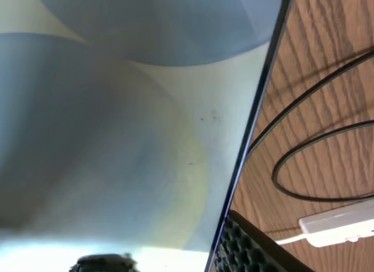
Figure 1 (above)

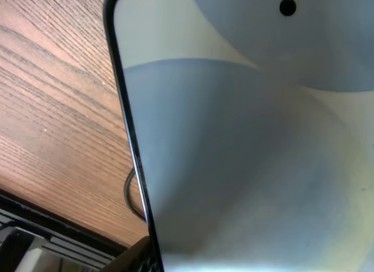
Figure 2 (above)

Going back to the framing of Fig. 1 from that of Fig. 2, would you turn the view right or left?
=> Right
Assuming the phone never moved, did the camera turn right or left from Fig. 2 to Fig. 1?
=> Right
